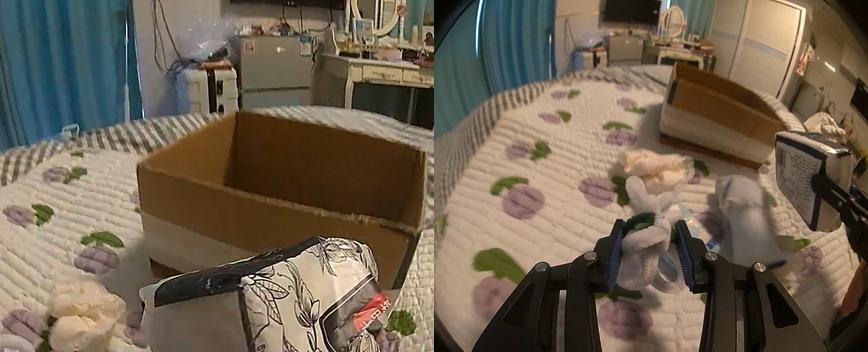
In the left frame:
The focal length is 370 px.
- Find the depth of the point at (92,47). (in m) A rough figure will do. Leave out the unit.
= 2.03
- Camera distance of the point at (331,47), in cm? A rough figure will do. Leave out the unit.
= 203
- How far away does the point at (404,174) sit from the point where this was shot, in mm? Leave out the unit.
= 350
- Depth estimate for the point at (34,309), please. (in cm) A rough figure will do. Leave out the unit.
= 29
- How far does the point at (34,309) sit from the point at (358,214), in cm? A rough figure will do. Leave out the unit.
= 35
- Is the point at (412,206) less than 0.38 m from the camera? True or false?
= true
